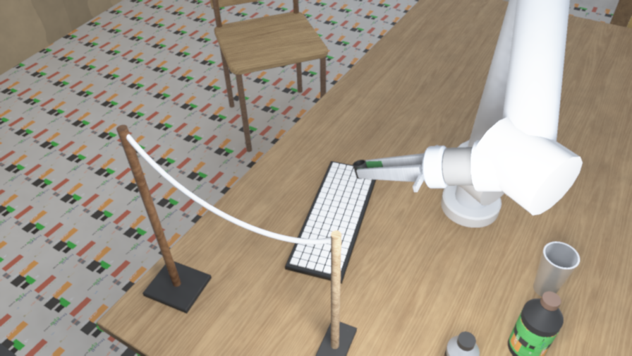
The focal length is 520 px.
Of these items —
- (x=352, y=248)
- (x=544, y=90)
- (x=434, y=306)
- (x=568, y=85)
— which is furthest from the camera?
(x=568, y=85)

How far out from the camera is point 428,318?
104.8 cm

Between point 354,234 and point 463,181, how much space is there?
425 mm

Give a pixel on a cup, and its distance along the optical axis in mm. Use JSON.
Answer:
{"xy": [554, 273], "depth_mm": 1011}

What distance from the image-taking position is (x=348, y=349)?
0.998 metres

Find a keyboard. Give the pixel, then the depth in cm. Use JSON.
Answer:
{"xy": [329, 215], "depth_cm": 123.1}

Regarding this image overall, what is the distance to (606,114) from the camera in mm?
1515

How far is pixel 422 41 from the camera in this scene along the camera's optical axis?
183.7cm

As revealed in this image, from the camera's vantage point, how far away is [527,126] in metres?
0.755

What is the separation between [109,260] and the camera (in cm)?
203.5

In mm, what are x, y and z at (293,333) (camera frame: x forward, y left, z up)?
(1030, 46, -307)

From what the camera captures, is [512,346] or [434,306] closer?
[512,346]

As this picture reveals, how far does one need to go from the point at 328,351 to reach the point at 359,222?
33.3 cm

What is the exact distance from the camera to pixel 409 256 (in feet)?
3.803

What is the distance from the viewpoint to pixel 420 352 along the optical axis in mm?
996

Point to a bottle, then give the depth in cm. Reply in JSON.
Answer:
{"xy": [536, 326], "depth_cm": 89.8}

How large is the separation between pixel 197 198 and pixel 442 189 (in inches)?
27.05

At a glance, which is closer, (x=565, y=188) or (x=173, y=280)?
(x=565, y=188)

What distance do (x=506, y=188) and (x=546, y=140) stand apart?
0.285 feet

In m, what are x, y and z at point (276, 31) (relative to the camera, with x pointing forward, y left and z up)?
(2.390, 0.184, 0.674)
